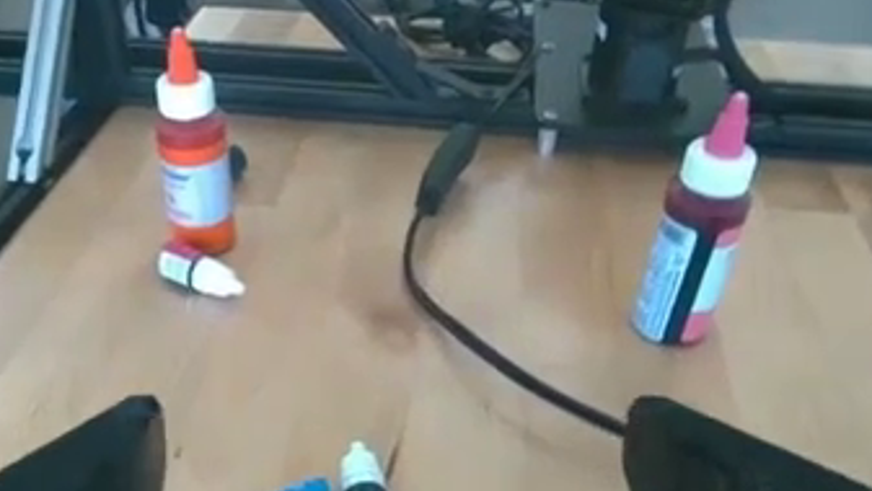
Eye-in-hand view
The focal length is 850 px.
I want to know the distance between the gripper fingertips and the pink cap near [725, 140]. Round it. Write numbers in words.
Eleven inches.
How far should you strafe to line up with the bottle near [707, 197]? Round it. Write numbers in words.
Six inches right.
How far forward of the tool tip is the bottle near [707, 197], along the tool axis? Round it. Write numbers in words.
Ten inches.
